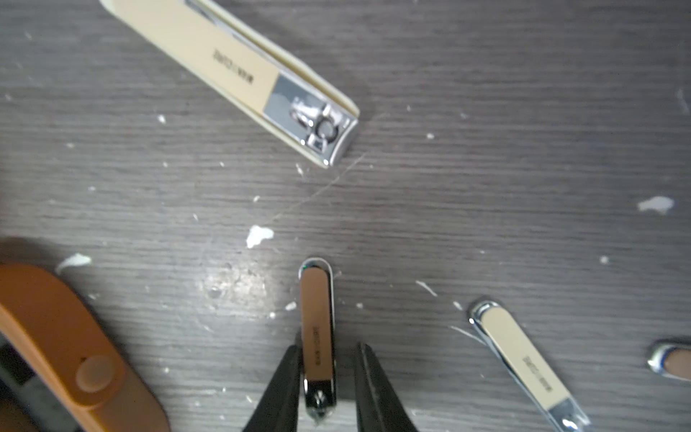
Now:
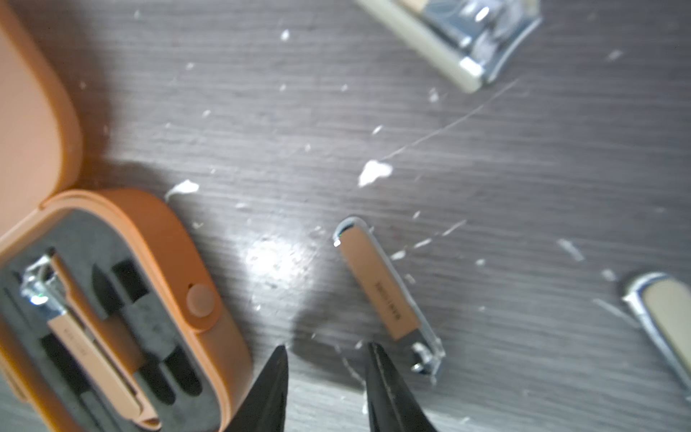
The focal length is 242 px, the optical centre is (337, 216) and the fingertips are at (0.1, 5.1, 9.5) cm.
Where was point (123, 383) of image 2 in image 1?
out of view
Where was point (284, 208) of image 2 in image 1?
[180, 273]
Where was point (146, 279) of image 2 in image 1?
[26, 362]
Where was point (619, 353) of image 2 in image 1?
[476, 367]
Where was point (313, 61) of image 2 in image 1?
[190, 141]
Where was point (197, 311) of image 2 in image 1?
[89, 386]
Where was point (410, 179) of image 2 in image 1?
[290, 240]
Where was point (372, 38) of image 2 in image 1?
[239, 122]
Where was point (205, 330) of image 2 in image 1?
[100, 405]
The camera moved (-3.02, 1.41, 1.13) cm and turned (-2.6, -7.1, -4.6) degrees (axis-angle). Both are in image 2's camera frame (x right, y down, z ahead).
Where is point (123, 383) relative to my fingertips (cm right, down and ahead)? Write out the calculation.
Match in image 1: out of view, so can't triangulate
Estimated depth ≈ 10.2 cm
Right of the camera ≈ -9.0 cm
Down from the camera ≈ 6.6 cm
From the fingertips = (right, down, depth) - fingertips = (-9.0, 6.6, 10.2) - (0.1, 5.1, 9.5) = (-9.1, 1.5, 0.7) cm
Between the fingers? no
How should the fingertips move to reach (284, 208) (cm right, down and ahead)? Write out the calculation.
Match in image 1: (180, 273)
Lens distortion: small
Corrected for the turn = (180, 273) rotated by (2.6, 7.1, 4.6) degrees = (217, 247)
Disparity in x = 217 - 284 = -67 px
Pixels from centre = 217 - 337 = -120 px
Depth = (focal length × move right - pixels from centre × move ahead) / disparity = (242 × (-3.02) - (-120) × 1.13) / (-67) = (-730.84 - (-135.6)) / (-67) = -595.24 / (-67) = 8.9 cm
Right of the camera = (x - centre x) × depth / focal length = (284 - 337) × 8.9 / 242 = -1.9 cm
Down from the camera = (y - centre y) × depth / focal length = (208 - 216) × 8.9 / 242 = -0.3 cm
From the fingertips = (right, down, depth) - fingertips = (-1.9, -0.3, 8.9) - (0.1, 5.1, 9.5) = (-2.0, -5.4, -0.6) cm
Between the fingers? no
